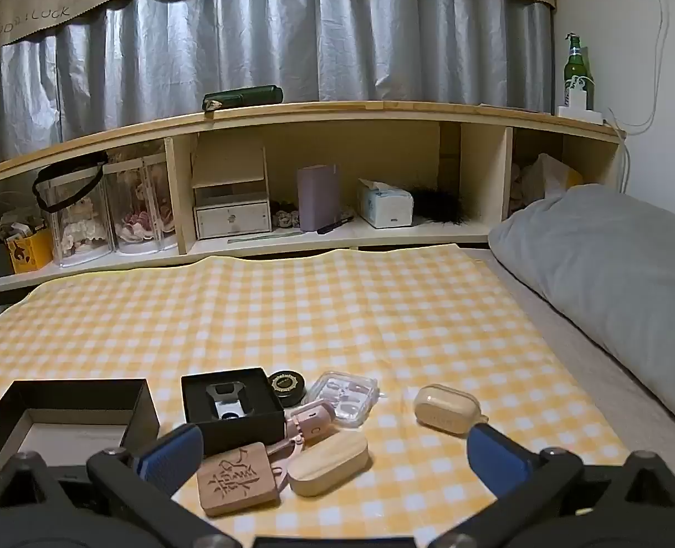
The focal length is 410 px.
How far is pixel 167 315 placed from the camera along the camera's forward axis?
2.102 ft

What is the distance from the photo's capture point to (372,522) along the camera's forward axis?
1.011ft

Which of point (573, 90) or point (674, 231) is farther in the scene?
point (573, 90)

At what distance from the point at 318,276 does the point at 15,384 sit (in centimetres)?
52.9

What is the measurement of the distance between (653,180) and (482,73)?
54.5 cm

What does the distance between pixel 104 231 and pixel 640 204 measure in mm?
1183

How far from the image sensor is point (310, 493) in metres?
0.34

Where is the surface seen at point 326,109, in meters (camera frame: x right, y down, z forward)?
(-0.020, -0.311, 0.736)

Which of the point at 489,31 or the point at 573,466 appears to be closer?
the point at 573,466

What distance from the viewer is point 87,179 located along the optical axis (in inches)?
31.80

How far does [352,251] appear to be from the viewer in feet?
2.69

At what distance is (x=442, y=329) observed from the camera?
0.59 m

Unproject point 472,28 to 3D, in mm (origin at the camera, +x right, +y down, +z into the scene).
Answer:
(367, -695, 957)

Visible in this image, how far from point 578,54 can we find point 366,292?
0.89 metres

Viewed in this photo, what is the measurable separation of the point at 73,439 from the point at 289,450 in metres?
0.27

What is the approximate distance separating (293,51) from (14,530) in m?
1.11

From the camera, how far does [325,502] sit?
33.2 centimetres

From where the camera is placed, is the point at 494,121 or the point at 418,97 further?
the point at 418,97

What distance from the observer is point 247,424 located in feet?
1.23

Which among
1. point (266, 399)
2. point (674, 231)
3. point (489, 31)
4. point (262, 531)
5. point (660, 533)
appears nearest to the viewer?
point (660, 533)

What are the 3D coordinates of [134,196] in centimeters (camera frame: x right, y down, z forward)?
(-46.7, -19.1, 86.3)

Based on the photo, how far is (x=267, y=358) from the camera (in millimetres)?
546

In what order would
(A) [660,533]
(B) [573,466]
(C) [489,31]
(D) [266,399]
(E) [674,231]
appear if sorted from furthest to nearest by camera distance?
(C) [489,31]
(E) [674,231]
(D) [266,399]
(B) [573,466]
(A) [660,533]
